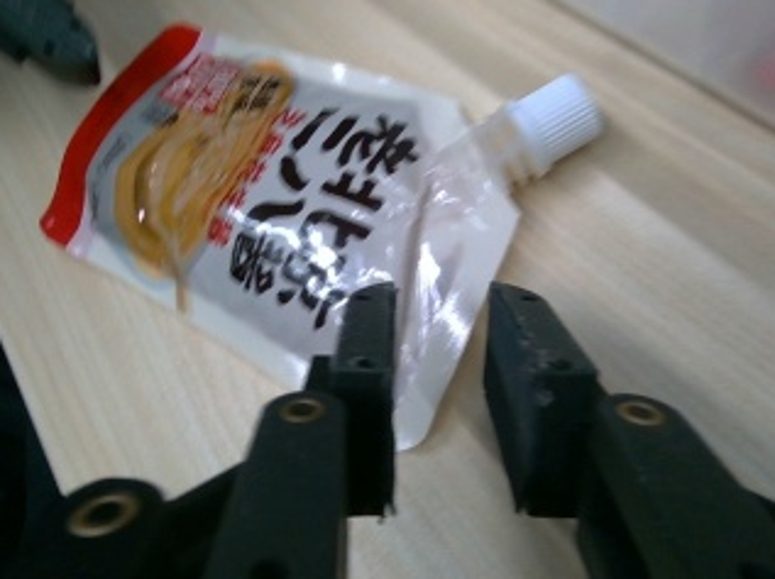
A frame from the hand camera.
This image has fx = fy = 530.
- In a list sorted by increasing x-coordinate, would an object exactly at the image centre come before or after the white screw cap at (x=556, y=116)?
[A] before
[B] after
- [A]
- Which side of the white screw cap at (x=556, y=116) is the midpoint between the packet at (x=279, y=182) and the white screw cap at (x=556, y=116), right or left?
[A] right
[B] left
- [B]
